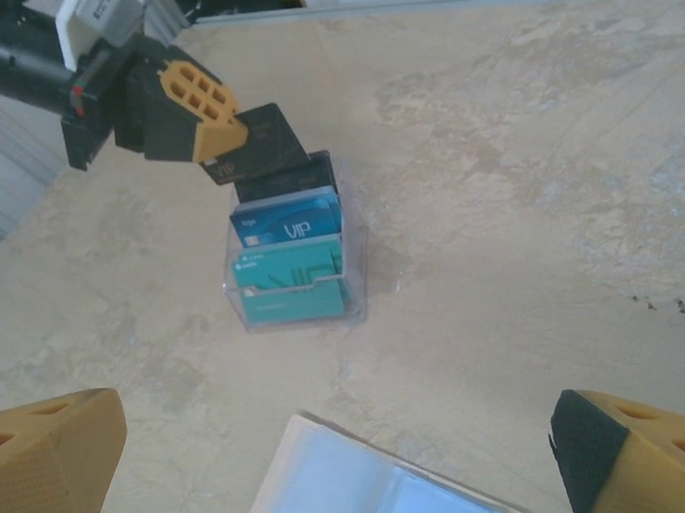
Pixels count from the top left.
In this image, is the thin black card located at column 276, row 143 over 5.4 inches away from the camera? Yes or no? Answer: Yes
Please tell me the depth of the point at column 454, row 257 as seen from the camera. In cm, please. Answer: Around 34.2 centimetres
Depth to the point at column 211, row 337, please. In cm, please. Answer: Around 38.0 centimetres
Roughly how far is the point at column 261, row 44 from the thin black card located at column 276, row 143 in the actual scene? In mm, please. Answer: Around 403 millimetres
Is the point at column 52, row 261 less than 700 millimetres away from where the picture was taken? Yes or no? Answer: Yes
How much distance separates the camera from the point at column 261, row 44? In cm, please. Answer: Around 63.0 centimetres
